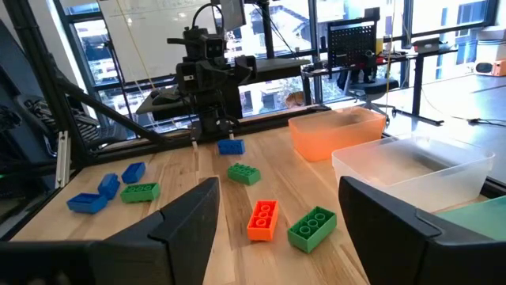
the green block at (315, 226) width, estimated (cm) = 3.6
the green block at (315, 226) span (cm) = 6.7
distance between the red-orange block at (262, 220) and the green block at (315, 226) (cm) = 7.1
